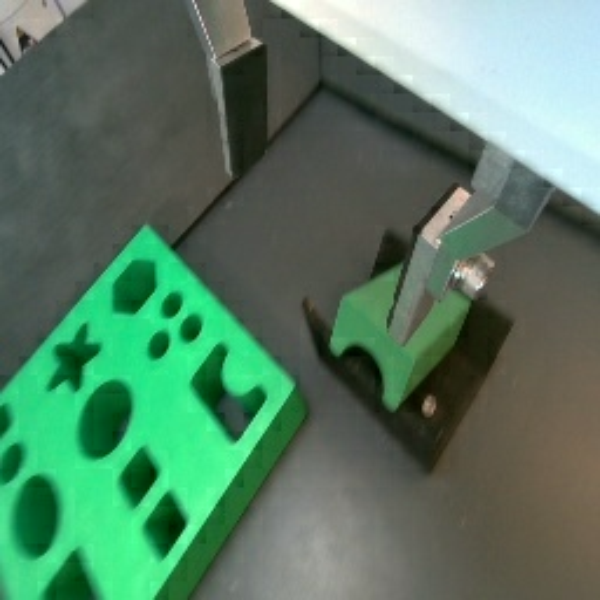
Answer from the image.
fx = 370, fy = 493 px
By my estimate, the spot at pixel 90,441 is 0.323 meters from the camera.
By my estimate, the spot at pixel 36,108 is 0.382 meters from the camera.
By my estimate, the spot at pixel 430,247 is 0.109 meters from the camera.
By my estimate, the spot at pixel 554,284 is 0.319 meters from the camera.
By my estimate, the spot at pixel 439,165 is 0.401 meters from the camera.
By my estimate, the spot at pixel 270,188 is 0.448 meters from the camera.
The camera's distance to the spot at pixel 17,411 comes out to 0.339 meters.
